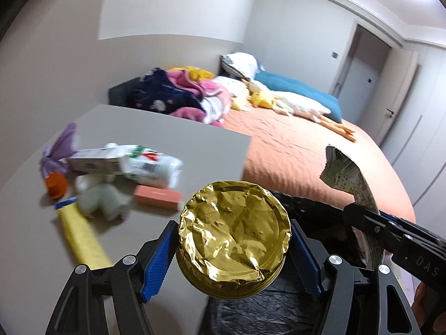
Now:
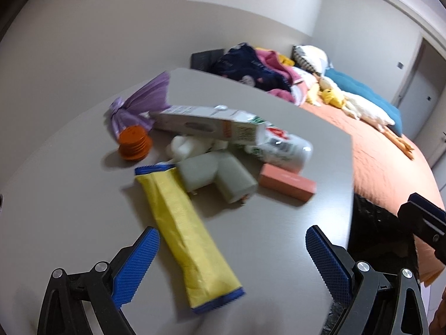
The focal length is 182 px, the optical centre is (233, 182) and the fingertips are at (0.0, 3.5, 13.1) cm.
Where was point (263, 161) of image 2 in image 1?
[139, 183]
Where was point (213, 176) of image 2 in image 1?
[97, 203]
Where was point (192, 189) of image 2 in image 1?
[87, 214]
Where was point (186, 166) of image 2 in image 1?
[81, 198]
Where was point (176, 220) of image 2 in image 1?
[75, 237]
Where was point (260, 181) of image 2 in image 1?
[136, 200]
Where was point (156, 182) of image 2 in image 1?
[64, 213]
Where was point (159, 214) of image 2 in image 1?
[68, 234]
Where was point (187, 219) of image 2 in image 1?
[82, 236]
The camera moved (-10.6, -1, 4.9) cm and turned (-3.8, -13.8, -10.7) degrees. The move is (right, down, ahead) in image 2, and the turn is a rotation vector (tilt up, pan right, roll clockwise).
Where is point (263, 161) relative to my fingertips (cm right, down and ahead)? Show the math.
In image 1: (139, 183)
Lens distortion: too large to triangulate
Depth by eye ≈ 21.2 cm
Right of the camera = (x − centre x) × depth ÷ focal length = (263 − 233) × 21.2 ÷ 182 = 3.5 cm
Down from the camera = (y − centre y) × depth ÷ focal length = (161 − 182) × 21.2 ÷ 182 = -2.4 cm
From the fingertips = (right, down, depth) − fingertips = (3.5, -2.4, 21.2) − (0.0, 3.5, 13.1) = (3.5, -5.9, 8.1) cm
If I closed now, would that point be between the fingertips? no
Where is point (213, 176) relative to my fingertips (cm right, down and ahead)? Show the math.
In image 1: (97, 203)
Lens distortion: too large to triangulate
Depth by eye ≈ 17.3 cm
Right of the camera = (x − centre x) × depth ÷ focal length = (213 − 233) × 17.3 ÷ 182 = -1.9 cm
Down from the camera = (y − centre y) × depth ÷ focal length = (176 − 182) × 17.3 ÷ 182 = -0.6 cm
From the fingertips = (right, down, depth) − fingertips = (-1.9, -0.6, 17.3) − (0.0, 3.5, 13.1) = (-1.9, -4.1, 4.2) cm
If I closed now, would that point be between the fingertips? no
